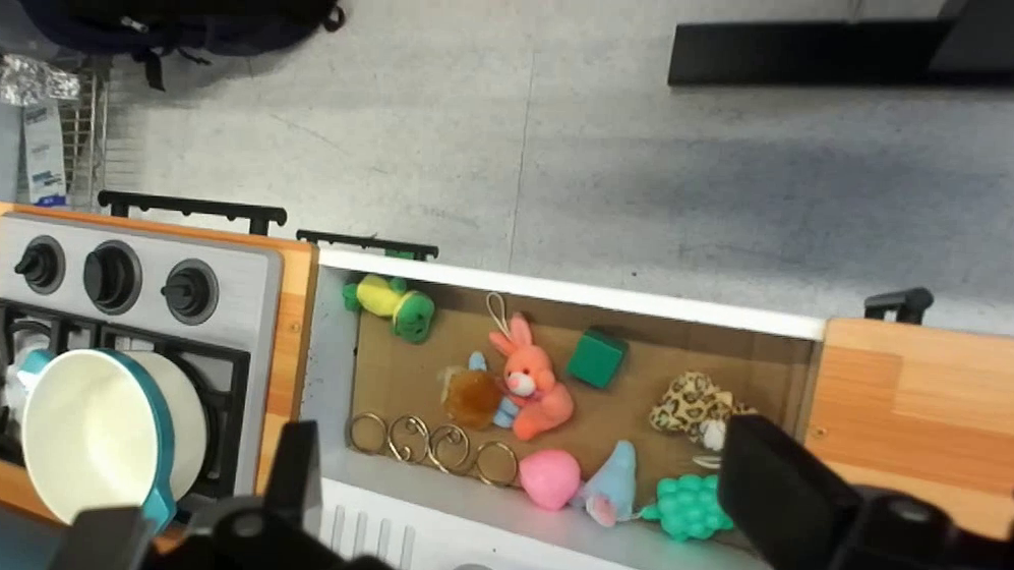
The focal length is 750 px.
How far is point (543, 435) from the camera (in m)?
0.56
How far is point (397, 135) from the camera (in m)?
1.13
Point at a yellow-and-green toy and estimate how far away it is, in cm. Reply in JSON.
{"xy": [378, 293], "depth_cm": 57.8}
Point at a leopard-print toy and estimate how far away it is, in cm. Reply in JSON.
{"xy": [695, 408], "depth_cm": 50.0}
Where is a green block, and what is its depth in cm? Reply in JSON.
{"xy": [599, 349], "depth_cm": 51.5}
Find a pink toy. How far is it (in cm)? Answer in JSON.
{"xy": [550, 469], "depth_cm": 53.9}
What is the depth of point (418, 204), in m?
1.12
